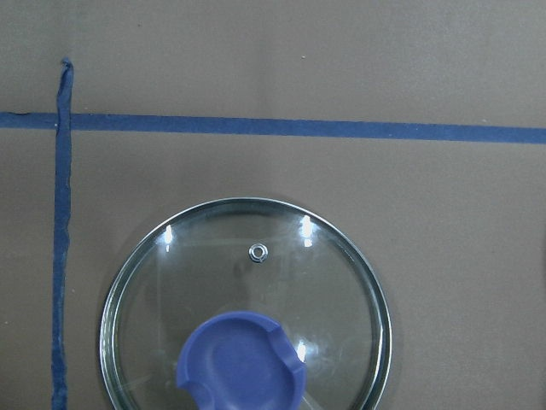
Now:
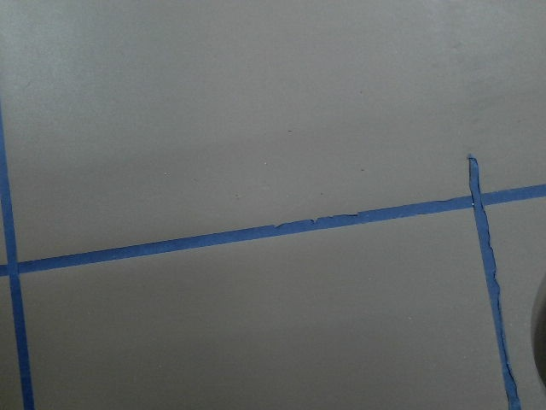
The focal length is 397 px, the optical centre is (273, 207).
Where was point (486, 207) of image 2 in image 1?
[73, 132]
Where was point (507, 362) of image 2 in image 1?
[60, 338]
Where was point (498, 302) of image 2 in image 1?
[64, 260]
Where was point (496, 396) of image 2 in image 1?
[38, 379]
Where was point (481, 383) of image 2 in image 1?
[22, 359]
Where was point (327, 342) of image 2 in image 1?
out of view
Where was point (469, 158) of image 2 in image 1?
[65, 62]
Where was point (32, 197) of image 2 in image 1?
out of view
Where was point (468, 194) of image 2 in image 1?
[53, 111]
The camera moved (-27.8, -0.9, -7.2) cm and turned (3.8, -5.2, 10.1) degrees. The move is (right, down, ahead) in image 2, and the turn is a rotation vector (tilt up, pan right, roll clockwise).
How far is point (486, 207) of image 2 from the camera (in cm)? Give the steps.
Same point in image 1: (73, 132)
Lens distortion: small
With the camera's turn undone = (73, 132) rotated by (-3.8, 5.2, -10.1) degrees = (110, 193)
Shift in x = 110 - 486 = -376 px
Pixels from centre = 110 - 273 = -163 px
Depth = (focal length × move right - pixels from centre × move ahead) / shift = (397 × (-27.8) - (-163) × (-7.2)) / (-376) = (-11036.6 - 1173.6) / (-376) = -12210.2 / (-376) = 32.5 cm
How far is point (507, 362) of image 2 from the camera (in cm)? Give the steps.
Same point in image 1: (60, 338)
Lens distortion: small
With the camera's turn undone = (60, 338) rotated by (-3.8, 5.2, -10.1) degrees = (127, 394)
Shift in x = 127 - 507 = -380 px
Pixels from centre = 127 - 273 = -146 px
Depth = (focal length × move right - pixels from centre × move ahead) / shift = (397 × (-27.8) - (-146) × (-7.2)) / (-380) = (-11036.6 - 1051.2) / (-380) = -12087.8 / (-380) = 31.8 cm
